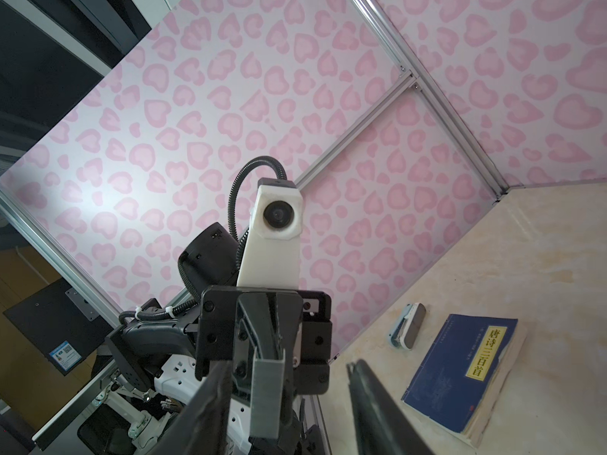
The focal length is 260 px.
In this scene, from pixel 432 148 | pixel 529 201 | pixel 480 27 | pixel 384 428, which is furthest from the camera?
pixel 432 148

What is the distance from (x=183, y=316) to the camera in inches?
13.45

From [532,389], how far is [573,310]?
129 mm

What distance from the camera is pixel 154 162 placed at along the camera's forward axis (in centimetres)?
68.3

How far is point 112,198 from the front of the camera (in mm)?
677

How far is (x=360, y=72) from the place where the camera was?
28.55 inches

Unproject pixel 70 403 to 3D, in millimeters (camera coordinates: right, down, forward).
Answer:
(-703, 496, 723)

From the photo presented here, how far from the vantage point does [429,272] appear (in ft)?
2.253

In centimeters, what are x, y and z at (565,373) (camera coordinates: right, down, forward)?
(32.7, 17.1, 34.0)

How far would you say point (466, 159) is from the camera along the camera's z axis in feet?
2.536

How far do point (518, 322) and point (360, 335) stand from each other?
40.7 cm

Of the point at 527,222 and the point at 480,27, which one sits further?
the point at 527,222

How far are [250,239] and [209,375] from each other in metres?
0.115

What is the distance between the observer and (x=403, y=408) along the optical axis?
0.449m

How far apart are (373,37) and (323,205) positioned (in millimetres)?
454

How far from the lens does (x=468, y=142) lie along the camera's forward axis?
74.4cm

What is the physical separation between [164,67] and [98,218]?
1.408 feet

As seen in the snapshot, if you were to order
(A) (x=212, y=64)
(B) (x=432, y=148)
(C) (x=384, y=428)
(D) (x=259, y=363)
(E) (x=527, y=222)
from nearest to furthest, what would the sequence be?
1. (C) (x=384, y=428)
2. (D) (x=259, y=363)
3. (E) (x=527, y=222)
4. (A) (x=212, y=64)
5. (B) (x=432, y=148)

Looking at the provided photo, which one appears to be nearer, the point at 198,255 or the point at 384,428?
the point at 384,428

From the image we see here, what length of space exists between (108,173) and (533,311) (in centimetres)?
96.6

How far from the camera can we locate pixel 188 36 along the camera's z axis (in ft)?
2.186

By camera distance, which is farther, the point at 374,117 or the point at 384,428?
the point at 374,117

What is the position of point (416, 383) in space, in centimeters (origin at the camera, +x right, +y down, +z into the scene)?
(19.5, 25.3, 45.5)
